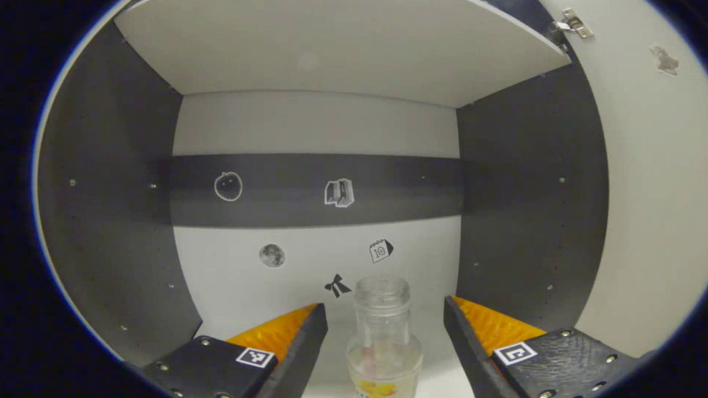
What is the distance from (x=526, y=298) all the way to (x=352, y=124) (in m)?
0.419

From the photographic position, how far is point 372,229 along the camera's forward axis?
14.82 inches

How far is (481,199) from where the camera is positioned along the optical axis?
1.194 feet

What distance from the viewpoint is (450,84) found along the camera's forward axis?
0.300m

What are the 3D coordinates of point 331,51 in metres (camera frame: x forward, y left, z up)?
(0.225, 0.032, 0.194)

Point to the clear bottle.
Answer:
[384, 347]

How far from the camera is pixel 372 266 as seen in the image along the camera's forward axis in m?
0.379

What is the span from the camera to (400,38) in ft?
0.637

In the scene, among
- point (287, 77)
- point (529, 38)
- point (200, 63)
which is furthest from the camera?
point (287, 77)

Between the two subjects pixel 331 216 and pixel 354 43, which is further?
pixel 331 216

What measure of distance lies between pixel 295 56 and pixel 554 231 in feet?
1.355

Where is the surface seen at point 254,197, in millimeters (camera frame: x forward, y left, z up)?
(330, 148, 0)

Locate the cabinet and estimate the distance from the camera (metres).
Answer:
(529, 209), 0.263 metres

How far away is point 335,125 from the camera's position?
355mm

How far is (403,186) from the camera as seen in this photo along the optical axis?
0.386 m

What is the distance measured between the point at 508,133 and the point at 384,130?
0.203 metres

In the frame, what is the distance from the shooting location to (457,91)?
327mm

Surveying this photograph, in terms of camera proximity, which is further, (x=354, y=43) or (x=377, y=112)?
(x=377, y=112)

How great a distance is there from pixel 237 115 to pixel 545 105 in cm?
44.8
